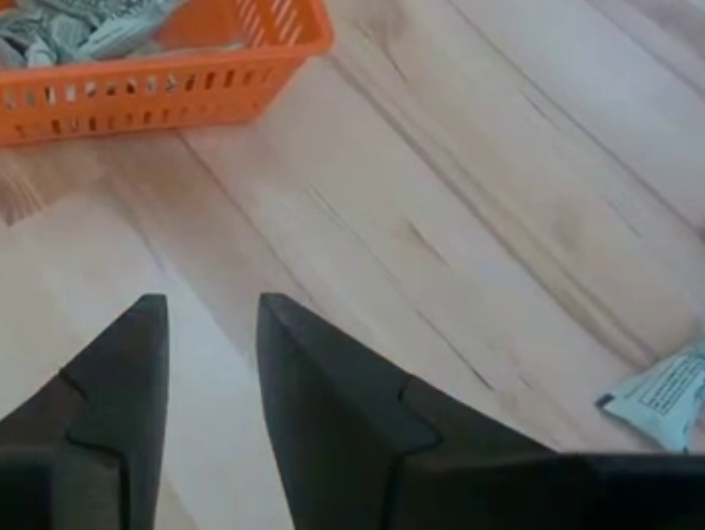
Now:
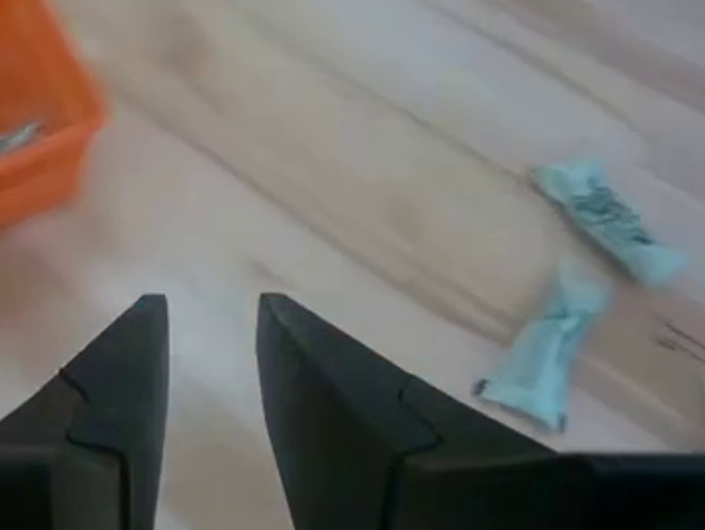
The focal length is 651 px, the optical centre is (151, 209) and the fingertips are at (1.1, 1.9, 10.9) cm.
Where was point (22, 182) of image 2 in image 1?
[225, 86]
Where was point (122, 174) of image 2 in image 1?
[303, 113]
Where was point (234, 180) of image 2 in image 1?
[407, 148]
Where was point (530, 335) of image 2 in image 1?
[669, 367]
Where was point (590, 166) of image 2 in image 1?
out of view
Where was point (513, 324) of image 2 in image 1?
[650, 353]
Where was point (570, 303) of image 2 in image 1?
out of view
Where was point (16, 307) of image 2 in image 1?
[181, 202]
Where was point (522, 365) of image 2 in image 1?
[655, 390]
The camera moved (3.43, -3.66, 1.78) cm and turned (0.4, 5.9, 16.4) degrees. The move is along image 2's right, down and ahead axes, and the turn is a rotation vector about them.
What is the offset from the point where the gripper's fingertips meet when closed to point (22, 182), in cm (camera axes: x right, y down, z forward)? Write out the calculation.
Same point in image 1: (225, 86)
Lens distortion: small
With the camera's turn undone = (225, 86) rotated by (-0.4, -5.9, -16.4) degrees = (122, 85)
Shift in x = 122 - 22 = 100 px
Pixels from centre = 122 - 151 = -29 px
Depth = (focal length × move right - pixels from centre × move ahead) / shift = (651 × 3.43 - (-29) × 1.78) / 100 = (2232.93 - (-51.62)) / 100 = 2284.55 / 100 = 22.8 cm
Right of the camera = (x - centre x) × depth / focal length = (22 - 151) × 22.8 / 651 = -4.5 cm
Down from the camera = (y - centre y) × depth / focal length = (182 - 209) × 22.8 / 651 = -0.9 cm
Offset = (right, down, depth) - fingertips = (-4.5, -0.9, 22.8) - (1.1, 1.9, 10.9) = (-5.6, -2.8, 11.9) cm
Between the fingers? no
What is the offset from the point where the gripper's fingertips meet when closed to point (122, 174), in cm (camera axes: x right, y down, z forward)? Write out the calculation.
Same point in image 1: (303, 113)
Lens distortion: small
With the camera's turn undone = (303, 113) rotated by (-0.4, -5.9, -16.4) degrees = (203, 90)
Shift in y = 90 - 174 = -84 px
Pixels from centre = 90 - 209 = -119 px
Depth = (focal length × move down - pixels from centre × move ahead) / shift = (651 × (-3.66) - (-119) × 1.78) / (-84) = (-2382.66 - (-211.82)) / (-84) = -2170.84 / (-84) = 25.8 cm
Right of the camera = (x - centre x) × depth / focal length = (122 - 151) × 25.8 / 651 = -1.1 cm
Down from the camera = (y - centre y) × depth / focal length = (174 - 209) × 25.8 / 651 = -1.4 cm
Offset = (right, down, depth) - fingertips = (-1.1, -1.4, 25.8) - (1.1, 1.9, 10.9) = (-2.2, -3.3, 14.9) cm
Between the fingers? no
